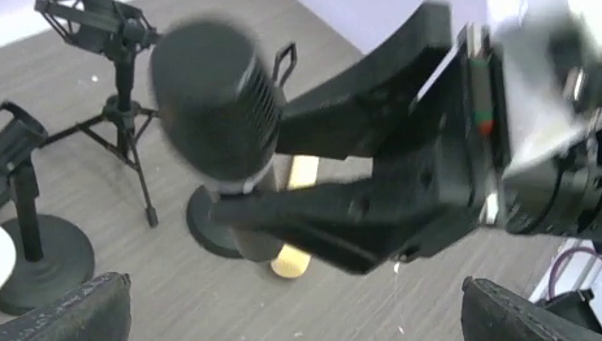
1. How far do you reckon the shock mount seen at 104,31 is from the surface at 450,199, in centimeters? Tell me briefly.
~32.0 cm
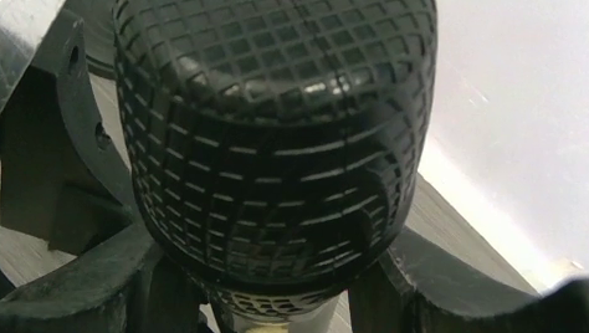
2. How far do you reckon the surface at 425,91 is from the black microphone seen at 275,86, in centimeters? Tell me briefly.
~2.2 cm
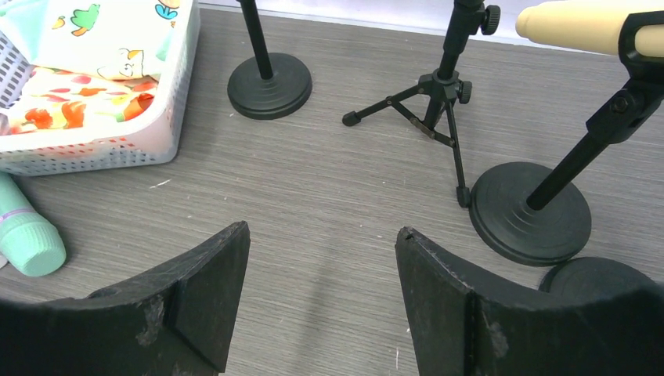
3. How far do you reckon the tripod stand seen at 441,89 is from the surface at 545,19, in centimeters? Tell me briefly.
~9.4 cm
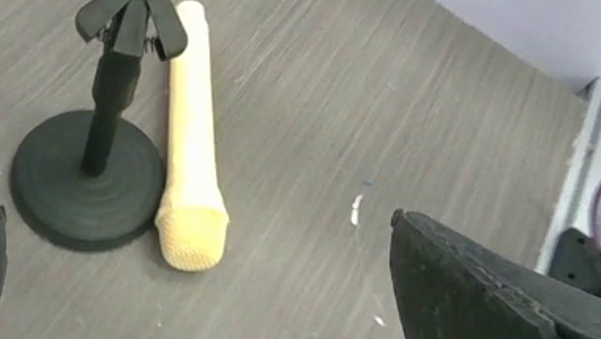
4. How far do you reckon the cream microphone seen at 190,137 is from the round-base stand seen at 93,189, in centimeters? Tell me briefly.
~8.0 cm
